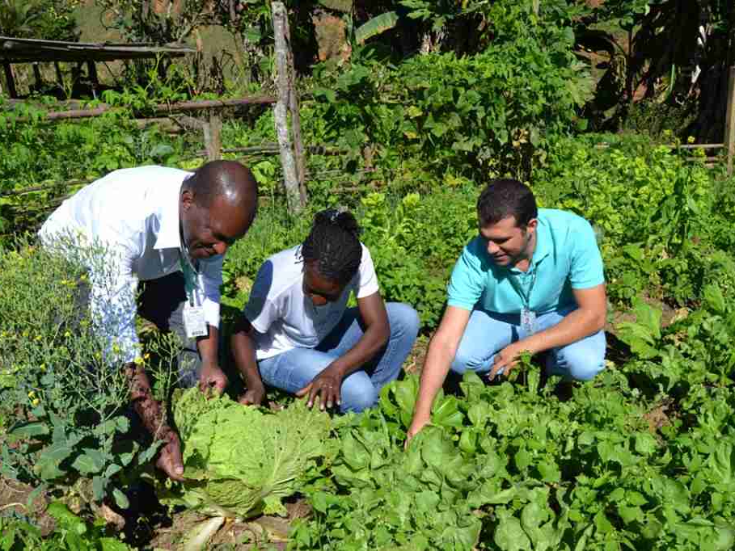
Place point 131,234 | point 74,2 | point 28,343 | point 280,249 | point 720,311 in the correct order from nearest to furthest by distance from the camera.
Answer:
point 28,343 < point 131,234 < point 720,311 < point 280,249 < point 74,2

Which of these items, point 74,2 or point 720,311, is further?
point 74,2

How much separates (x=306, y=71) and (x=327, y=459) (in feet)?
47.2

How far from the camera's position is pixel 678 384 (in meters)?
3.55

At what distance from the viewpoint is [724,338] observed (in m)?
3.64

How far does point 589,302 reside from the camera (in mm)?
3585

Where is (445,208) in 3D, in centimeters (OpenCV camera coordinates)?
(65, -56, 575)

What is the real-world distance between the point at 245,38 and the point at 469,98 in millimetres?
10549

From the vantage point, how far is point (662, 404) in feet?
11.9

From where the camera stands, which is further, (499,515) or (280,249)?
(280,249)

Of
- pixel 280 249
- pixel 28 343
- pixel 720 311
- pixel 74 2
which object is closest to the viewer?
pixel 28 343

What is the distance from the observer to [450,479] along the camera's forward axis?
2615mm

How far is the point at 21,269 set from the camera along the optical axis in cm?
250

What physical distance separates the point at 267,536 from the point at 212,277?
1.25 metres

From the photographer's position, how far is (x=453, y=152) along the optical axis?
679cm

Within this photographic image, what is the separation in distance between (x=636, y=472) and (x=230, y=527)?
169 cm

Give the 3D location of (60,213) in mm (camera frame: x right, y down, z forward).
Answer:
(-1372, -276, 3078)

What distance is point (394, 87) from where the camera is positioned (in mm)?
6556

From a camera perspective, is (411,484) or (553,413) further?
(553,413)

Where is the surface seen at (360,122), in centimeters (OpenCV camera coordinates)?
(-7, -143, 644)

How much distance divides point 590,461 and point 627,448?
15 centimetres

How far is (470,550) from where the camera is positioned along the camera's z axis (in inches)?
97.0

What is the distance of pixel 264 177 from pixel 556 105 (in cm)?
303
